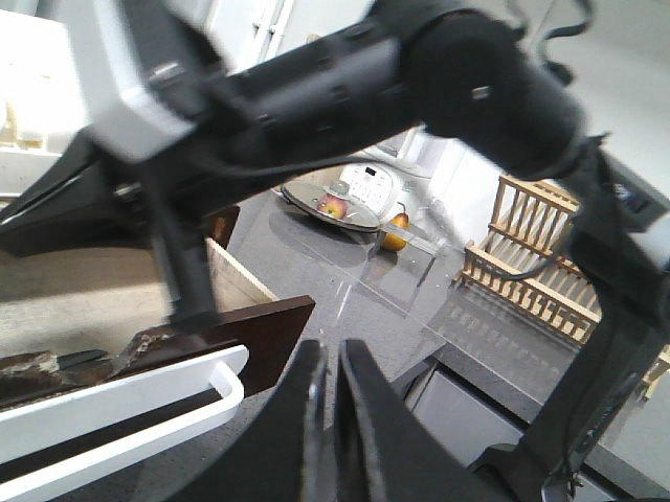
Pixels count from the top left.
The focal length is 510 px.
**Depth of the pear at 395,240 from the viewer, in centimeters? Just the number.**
114.9

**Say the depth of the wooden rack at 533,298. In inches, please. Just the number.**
42.4

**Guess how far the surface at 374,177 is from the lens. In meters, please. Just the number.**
1.253

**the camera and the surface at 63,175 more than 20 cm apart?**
Yes

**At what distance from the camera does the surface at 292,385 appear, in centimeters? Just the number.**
8.7

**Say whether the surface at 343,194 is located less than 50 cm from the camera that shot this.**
No

